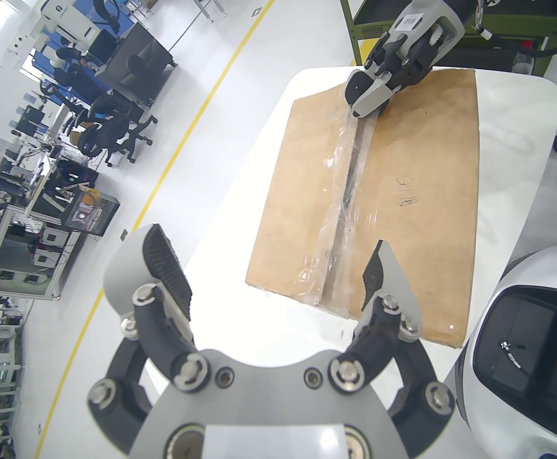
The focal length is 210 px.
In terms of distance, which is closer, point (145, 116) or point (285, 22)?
point (285, 22)

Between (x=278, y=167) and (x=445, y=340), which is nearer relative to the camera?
(x=445, y=340)

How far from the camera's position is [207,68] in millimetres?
2356

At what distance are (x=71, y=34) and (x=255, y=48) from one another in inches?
95.05

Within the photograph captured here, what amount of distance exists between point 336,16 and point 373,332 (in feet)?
7.72

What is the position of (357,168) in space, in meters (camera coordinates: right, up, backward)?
(0.107, 0.078, -0.254)

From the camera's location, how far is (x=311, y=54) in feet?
5.12

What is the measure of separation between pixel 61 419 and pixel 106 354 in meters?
1.10

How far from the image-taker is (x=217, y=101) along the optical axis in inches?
80.19

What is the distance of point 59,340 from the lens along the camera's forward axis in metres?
2.31

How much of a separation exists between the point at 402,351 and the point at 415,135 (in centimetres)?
24.7

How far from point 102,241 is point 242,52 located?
8.737 feet

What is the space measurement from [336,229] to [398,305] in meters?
0.16

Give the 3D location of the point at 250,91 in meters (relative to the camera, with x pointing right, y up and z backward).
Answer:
(-0.176, 1.249, -1.807)

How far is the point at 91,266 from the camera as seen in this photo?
2391mm

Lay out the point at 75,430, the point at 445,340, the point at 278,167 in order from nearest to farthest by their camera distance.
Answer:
the point at 445,340 → the point at 278,167 → the point at 75,430

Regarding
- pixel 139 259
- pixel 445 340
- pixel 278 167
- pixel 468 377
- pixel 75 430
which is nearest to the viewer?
pixel 139 259

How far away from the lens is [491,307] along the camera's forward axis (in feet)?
1.64

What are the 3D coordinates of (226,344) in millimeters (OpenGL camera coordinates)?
(-100, -256, -468)

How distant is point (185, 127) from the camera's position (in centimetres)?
220.9

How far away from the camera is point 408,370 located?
0.07 m

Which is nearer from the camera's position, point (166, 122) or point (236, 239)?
point (236, 239)

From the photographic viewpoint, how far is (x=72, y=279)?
102.13 inches
